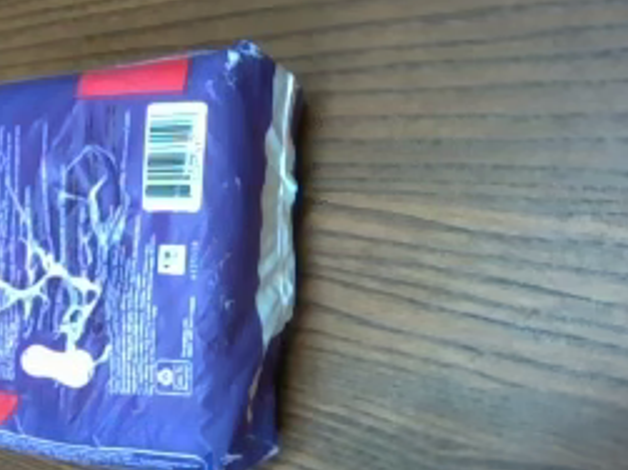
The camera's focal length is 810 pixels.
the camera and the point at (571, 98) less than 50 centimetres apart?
Yes.
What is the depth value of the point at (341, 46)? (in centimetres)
Close to 29.4 centimetres.
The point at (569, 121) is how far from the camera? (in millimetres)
268 millimetres, roughly.
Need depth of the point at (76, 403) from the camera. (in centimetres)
Somewhere near 23.8 centimetres.
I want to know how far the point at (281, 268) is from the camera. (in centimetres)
The point at (281, 268) sits about 26.2 centimetres away.
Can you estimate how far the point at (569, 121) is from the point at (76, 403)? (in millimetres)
My estimate is 174 millimetres.
